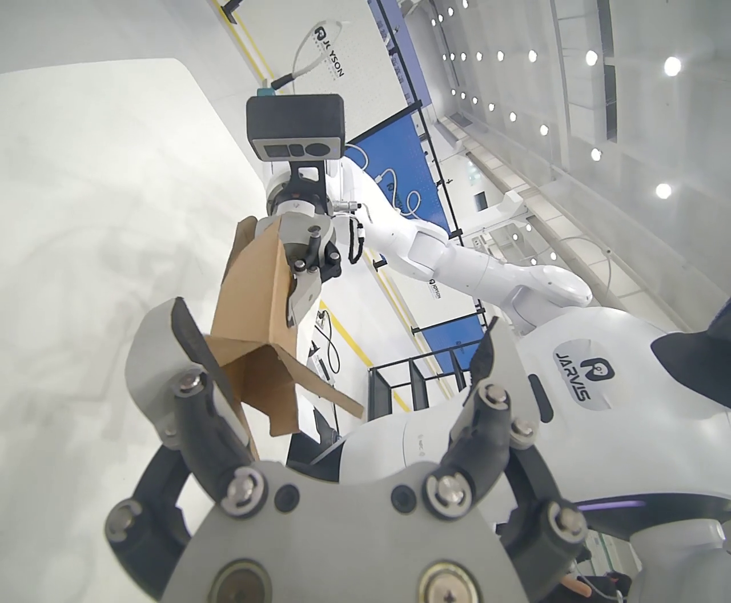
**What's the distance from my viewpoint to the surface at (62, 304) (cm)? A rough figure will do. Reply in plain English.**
The surface at (62, 304) sits 24 centimetres from the camera.

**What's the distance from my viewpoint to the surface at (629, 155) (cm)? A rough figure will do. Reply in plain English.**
The surface at (629, 155) sits 312 centimetres from the camera.

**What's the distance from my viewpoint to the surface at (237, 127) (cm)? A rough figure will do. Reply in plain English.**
The surface at (237, 127) sits 180 centimetres from the camera.

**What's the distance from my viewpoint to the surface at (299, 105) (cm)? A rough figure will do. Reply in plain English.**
The surface at (299, 105) sits 18 centimetres from the camera.

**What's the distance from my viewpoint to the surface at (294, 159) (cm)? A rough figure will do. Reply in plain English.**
The surface at (294, 159) sits 21 centimetres from the camera.

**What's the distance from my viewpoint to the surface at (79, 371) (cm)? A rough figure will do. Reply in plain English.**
The surface at (79, 371) sits 24 centimetres from the camera.

